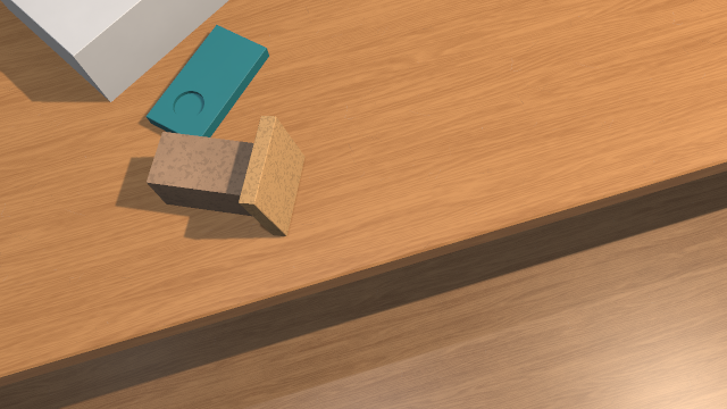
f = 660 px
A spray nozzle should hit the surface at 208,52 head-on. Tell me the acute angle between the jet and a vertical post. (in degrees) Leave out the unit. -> 0
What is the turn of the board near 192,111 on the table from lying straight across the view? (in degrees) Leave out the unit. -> 60
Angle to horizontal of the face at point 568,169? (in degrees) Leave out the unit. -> 0
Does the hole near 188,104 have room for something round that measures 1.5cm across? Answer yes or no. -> yes
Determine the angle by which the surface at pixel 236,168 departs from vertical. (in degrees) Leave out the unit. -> 90
